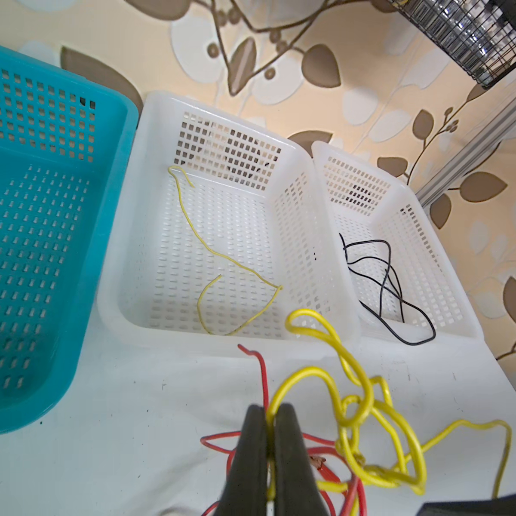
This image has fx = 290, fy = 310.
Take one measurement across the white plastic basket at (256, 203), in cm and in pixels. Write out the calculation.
Real span ~ 25.8 cm
Opposite edges: (116, 210), (342, 260)
Span in pixels = sqrt((342 - 116)**2 + (260 - 210)**2) = 231 px
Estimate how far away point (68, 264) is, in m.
0.318
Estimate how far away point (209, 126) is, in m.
0.439
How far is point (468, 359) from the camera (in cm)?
56.0
